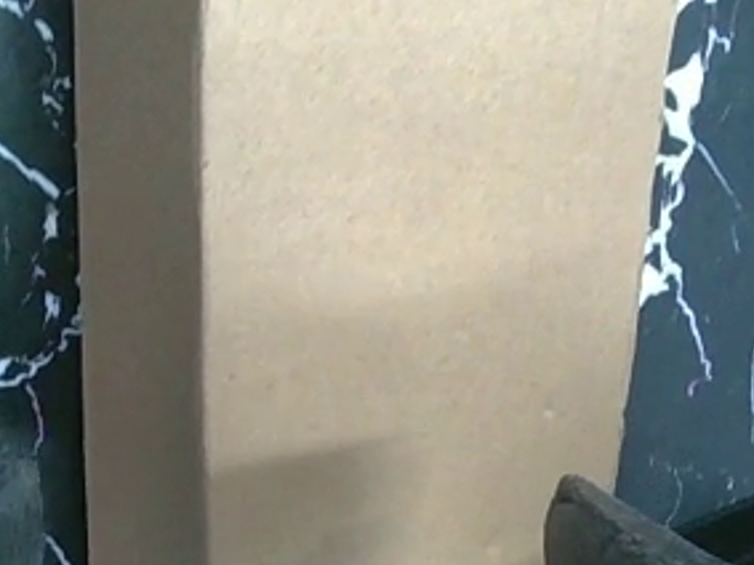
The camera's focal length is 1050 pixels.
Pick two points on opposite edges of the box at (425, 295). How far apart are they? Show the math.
Real size ≈ 10.0 cm
Edges: (83, 295), (638, 295)
Size in the image = 638 − 83 = 555 px
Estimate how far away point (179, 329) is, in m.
0.152
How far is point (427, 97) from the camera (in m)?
0.155
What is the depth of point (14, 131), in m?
0.175
